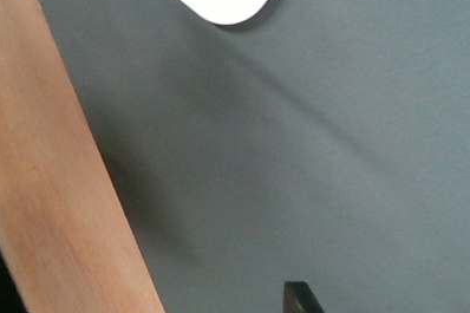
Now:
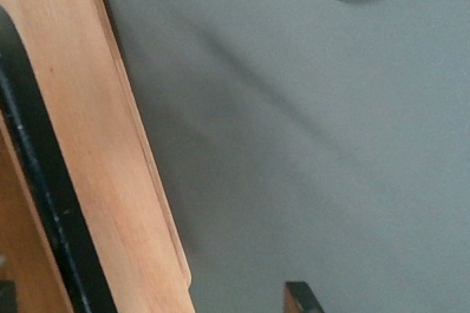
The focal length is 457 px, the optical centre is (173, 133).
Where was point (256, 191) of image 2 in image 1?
[167, 214]
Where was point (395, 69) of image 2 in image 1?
[277, 94]
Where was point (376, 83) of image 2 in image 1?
[262, 108]
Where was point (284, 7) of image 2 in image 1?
[171, 37]
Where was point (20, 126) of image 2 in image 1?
moved
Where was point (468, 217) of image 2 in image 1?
[359, 237]
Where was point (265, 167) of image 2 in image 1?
[172, 191]
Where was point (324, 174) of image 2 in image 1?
[225, 197]
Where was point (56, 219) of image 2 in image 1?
moved
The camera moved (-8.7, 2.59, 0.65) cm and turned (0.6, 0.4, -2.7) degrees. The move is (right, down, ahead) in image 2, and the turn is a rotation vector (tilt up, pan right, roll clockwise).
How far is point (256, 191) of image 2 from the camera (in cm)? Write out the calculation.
Match in image 1: (167, 214)
Lens distortion: small
Corrected for the turn = (167, 214) rotated by (-0.6, -0.4, 2.7) degrees = (160, 219)
Shift in x = 160 − 256 = -96 px
Pixels from centre = 160 − 173 = -13 px
Depth = (focal length × move right − pixels from centre × move ahead) / shift = (457 × (-8.7) − (-13) × 0.65) / (-96) = (-3975.9 − (-8.45)) / (-96) = -3967.45 / (-96) = 41.3 cm
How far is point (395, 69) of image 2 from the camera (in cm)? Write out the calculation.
Match in image 1: (277, 94)
Lens distortion: small
Corrected for the turn = (277, 94) rotated by (-0.6, -0.4, 2.7) degrees = (275, 104)
Shift in x = 275 − 395 = -120 px
Pixels from centre = 275 − 173 = 102 px
Depth = (focal length × move right − pixels from centre × move ahead) / shift = (457 × (-8.7) − 102 × 0.65) / (-120) = (-3975.9 − 66.3) / (-120) = -4042.2 / (-120) = 33.7 cm
